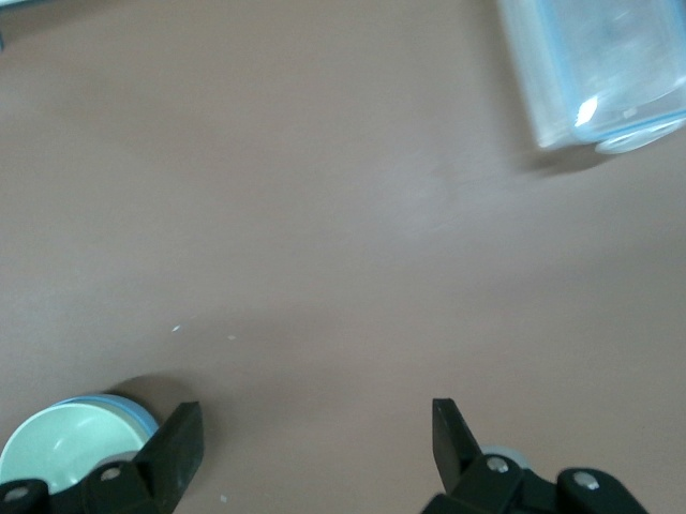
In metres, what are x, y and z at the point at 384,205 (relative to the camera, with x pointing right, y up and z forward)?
(0.041, 0.057, 0.439)

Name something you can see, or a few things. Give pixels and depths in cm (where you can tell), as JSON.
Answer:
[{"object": "green bowl", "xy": [68, 451], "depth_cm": 39.7}, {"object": "clear plastic lidded container", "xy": [600, 70]}]

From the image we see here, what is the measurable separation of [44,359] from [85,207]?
163 millimetres

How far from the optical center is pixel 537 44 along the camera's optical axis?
39.4cm

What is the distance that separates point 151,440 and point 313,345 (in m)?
0.32

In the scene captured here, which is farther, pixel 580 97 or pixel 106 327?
pixel 106 327

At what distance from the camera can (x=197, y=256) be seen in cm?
43.1

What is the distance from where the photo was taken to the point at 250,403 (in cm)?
43.2

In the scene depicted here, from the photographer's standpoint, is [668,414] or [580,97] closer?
[580,97]

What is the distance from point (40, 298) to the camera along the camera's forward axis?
424 mm

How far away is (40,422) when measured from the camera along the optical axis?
36.5 cm

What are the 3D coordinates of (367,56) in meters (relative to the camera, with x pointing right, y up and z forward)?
(0.023, 0.216, 0.439)

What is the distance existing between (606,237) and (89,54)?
1.913 ft

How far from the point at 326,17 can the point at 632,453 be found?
0.57 metres

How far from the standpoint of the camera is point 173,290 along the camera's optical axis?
1.408 feet

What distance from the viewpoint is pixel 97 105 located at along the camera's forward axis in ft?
1.40

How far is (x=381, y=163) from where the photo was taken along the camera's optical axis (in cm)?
43.9
